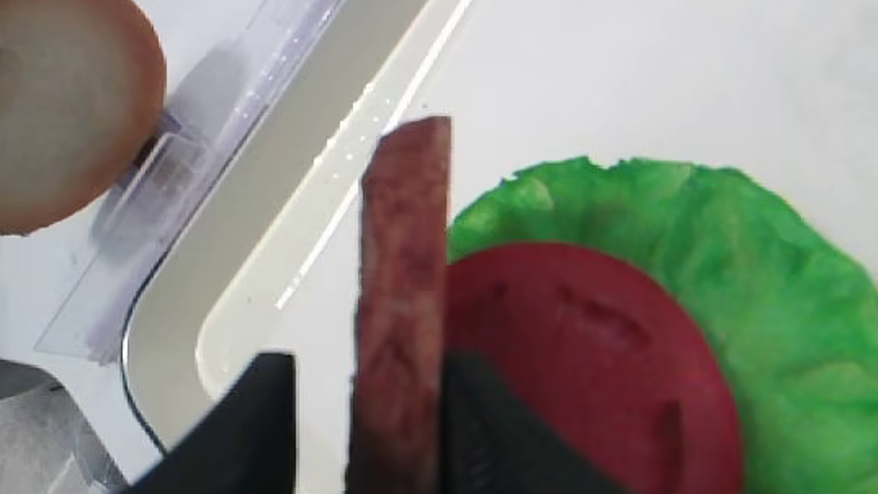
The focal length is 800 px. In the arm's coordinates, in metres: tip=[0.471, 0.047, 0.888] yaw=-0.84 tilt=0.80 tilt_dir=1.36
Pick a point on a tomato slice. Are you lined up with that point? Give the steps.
Tomato slice: pixel (582, 334)
Going straight down, the gripper lands at: (364, 403)
Offset right in the picture ≈ 0.016 m
Offset up in the picture ≈ 0.016 m
Picture right, in the arm's axes = (cos(yaw), sin(yaw)) = (cos(-0.84), sin(-0.84)) = (0.667, -0.745)
Picture up, in the arm's axes = (-sin(yaw), cos(yaw)) = (0.745, 0.667)
Move = offset right × picture right + offset up × picture up = 0.016 × (0.667, -0.745) + 0.016 × (0.745, 0.667) = (0.023, -0.001) m
New position = tip + move = (0.471, 0.047) + (0.023, -0.001) = (0.494, 0.046) m
Length of the move = √(0.023² + (-0.001)²) = 0.023 m
Lined up (within 0.02 m)? 0.023 ≥ 0.02, so no
